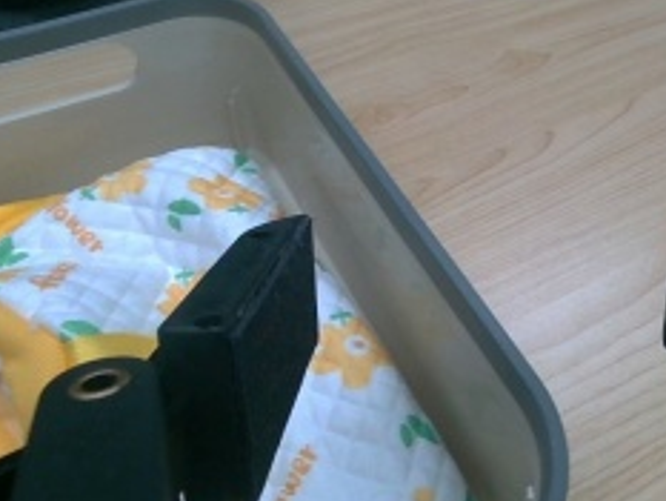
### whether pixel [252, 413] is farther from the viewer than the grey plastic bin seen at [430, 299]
no

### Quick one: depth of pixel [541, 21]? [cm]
around 40.9 centimeters

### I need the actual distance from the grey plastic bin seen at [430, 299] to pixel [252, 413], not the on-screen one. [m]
around 0.127 meters

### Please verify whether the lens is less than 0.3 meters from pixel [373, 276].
yes

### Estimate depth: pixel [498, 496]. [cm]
around 19.0 centimeters

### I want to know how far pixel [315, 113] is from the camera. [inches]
around 9.5 inches

